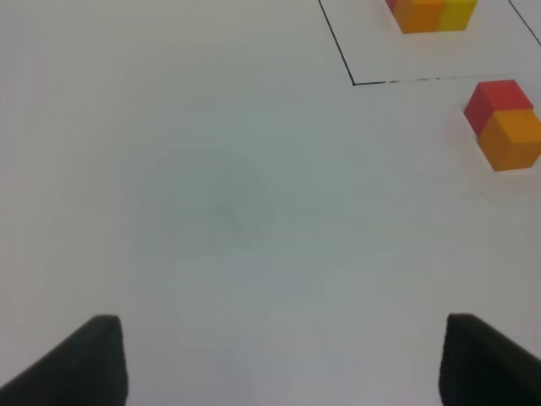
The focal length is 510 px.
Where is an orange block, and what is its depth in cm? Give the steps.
Location: (510, 139)
Edges: (508, 111), (511, 169)
Size in the image = sqrt((511 - 508)^2 + (169 - 111)^2) = 58 px
Physical size ≈ 5.3 cm
Distance from the camera = focal length * physical size / size in the image = 510 * 5.3 / 58 = 46.6 cm
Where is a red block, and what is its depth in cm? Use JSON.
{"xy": [500, 95], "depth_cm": 48.6}
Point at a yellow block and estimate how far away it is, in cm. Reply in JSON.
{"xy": [455, 14], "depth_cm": 58.9}
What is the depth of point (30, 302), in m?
0.374
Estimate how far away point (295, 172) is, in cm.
46.5
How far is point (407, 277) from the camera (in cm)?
40.8
